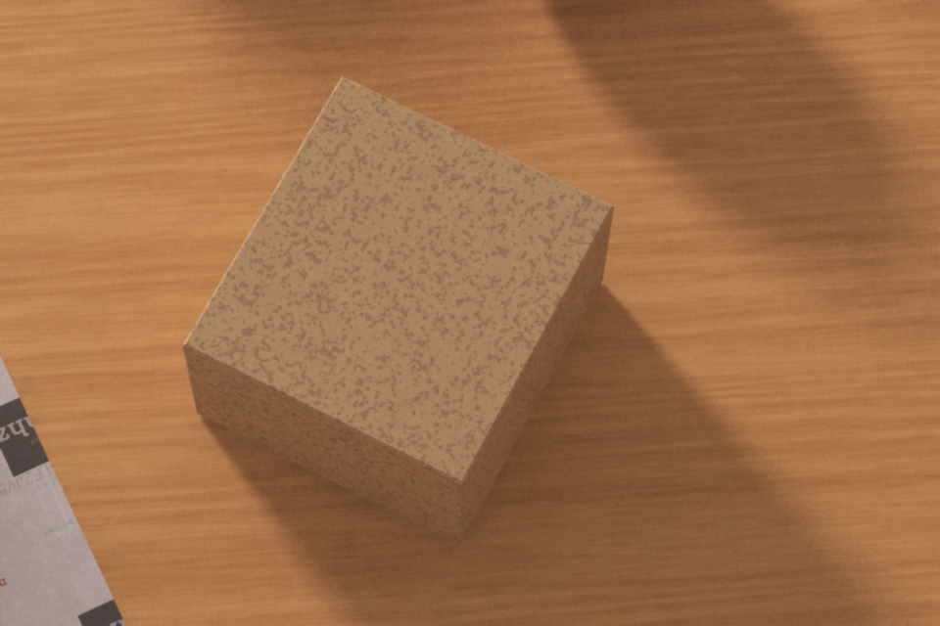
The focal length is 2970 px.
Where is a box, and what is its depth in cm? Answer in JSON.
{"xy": [399, 308], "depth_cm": 95.1}
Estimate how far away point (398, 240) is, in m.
0.960
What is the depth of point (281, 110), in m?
1.050
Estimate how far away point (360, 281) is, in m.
0.954
